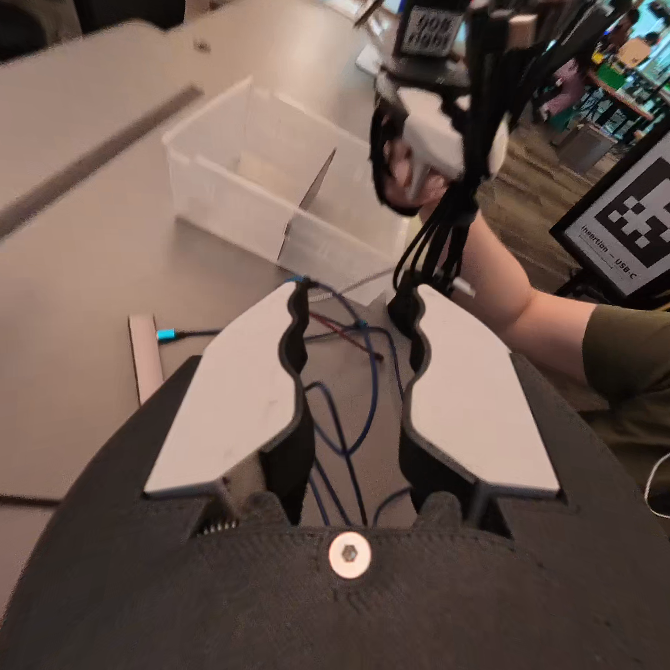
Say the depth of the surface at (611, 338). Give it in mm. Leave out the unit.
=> 380
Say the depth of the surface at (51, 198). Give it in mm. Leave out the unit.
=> 388
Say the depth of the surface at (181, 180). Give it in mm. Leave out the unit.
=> 384
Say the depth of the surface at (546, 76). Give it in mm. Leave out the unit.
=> 1542
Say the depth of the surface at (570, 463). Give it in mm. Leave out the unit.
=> 65
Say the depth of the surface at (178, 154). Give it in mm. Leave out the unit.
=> 359
